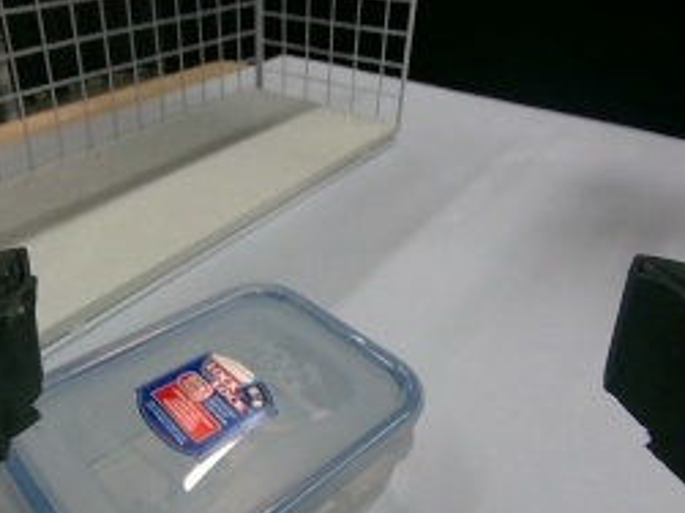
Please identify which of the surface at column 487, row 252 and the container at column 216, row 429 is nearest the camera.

the container at column 216, row 429

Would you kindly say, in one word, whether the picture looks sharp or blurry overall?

Blurry

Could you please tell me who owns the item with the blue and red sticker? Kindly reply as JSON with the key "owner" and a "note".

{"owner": null, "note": "The photo cannot show who owns it."}

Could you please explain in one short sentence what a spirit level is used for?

A spirit level is used to check whether a surface is perfectly horizontal or vertical.

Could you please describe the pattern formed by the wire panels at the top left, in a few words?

A grid of squares

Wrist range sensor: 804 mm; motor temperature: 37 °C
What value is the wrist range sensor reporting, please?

It reads 804 mm

